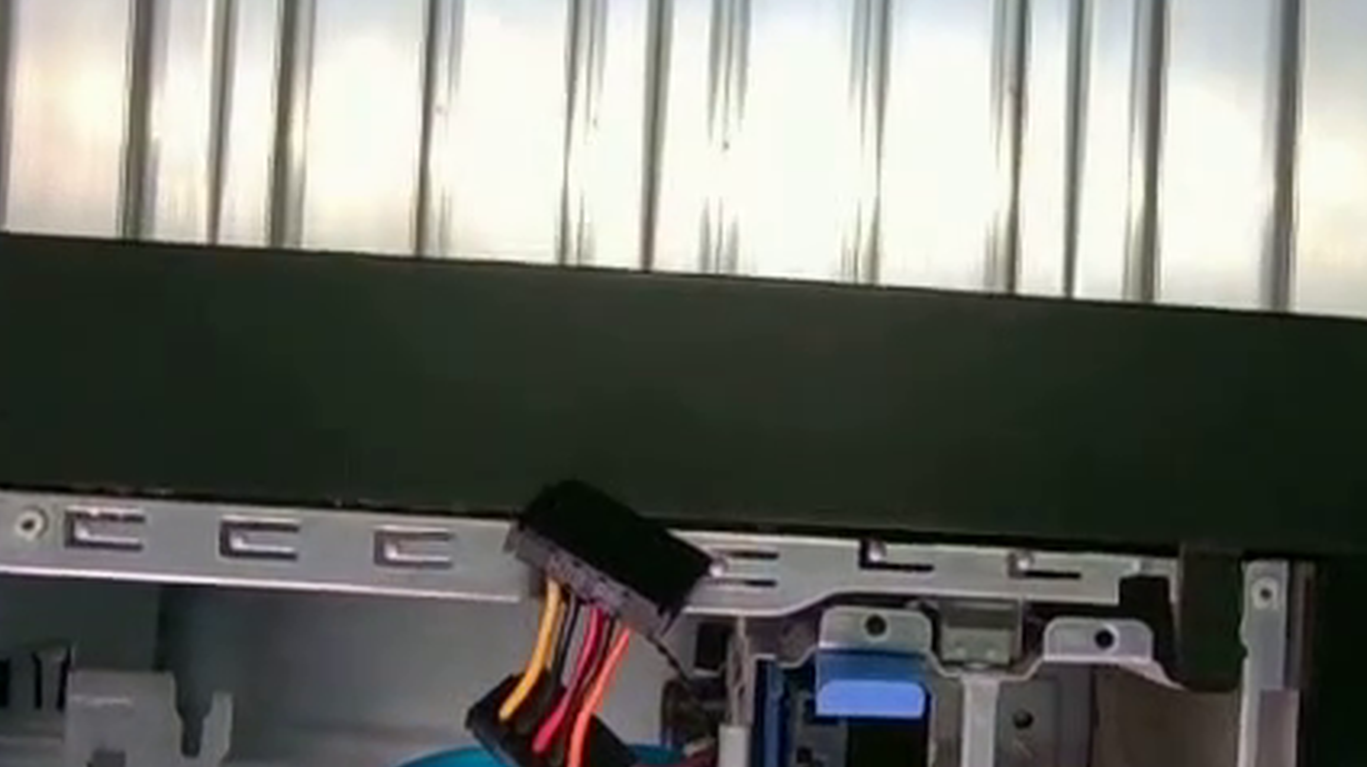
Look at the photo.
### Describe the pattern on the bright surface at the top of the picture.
It has dark, roughly vertical lines running across a shiny, pale surface.

### What's the camera depth reading for the power connector at pixel x=598, y=565 in metres?
It's 0.165 meters away.

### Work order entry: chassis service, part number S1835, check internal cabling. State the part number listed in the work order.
The part number is S1835.

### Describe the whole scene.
A bright, shiny ribbed surface fills the top of the view, with a wide dark band running across below it. Under the band is the grey metal frame of an open chassis with slots and screw holes. A black connector with yellow, black, red and orange wires sits over the frame, and blue parts show near the bottom.

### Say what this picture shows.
It shows a close view of part of an open metal chassis, with a black connector on colored wires resting against its edge.

### Tell me the actual length of the power connector at pixel x=598, y=565. Report lengths in metres.
I make the power connector at pixel x=598, y=565 about 0.025 meters.

